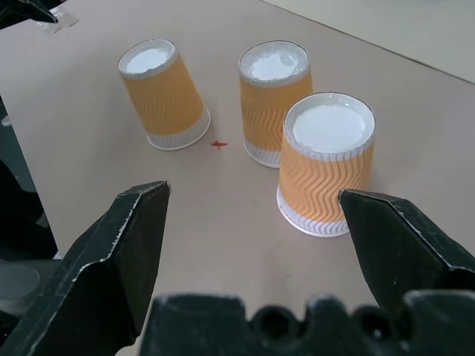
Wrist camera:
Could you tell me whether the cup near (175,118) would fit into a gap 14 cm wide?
yes
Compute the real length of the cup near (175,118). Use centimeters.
10.5 cm
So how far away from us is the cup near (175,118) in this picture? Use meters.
0.279 m
